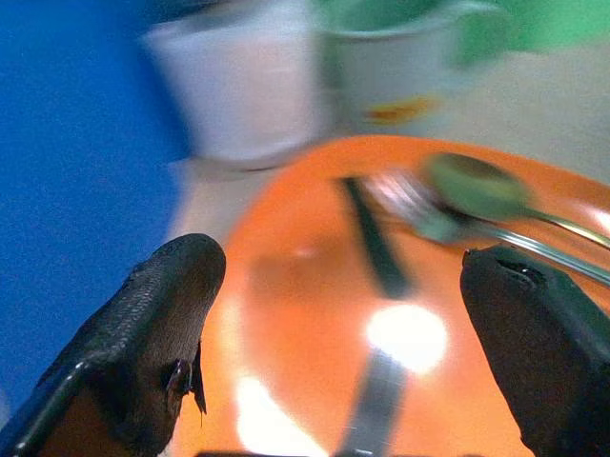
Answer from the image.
Subtracting the depth of the spot at (110, 240) from that of the spot at (325, 45) gives 4.9cm.
The photo places the spot at (201, 51) at a depth of 22.7cm.
Measured from the camera, the spot at (174, 67) sits behind the spot at (308, 367) by 5.9cm.
The camera sees the spot at (407, 216) at a depth of 22.3cm.
The distance between the camera and the spot at (397, 217) comes out to 22.6cm.
A straight line from the spot at (325, 45) to the spot at (397, 217) would be 12.5cm long.
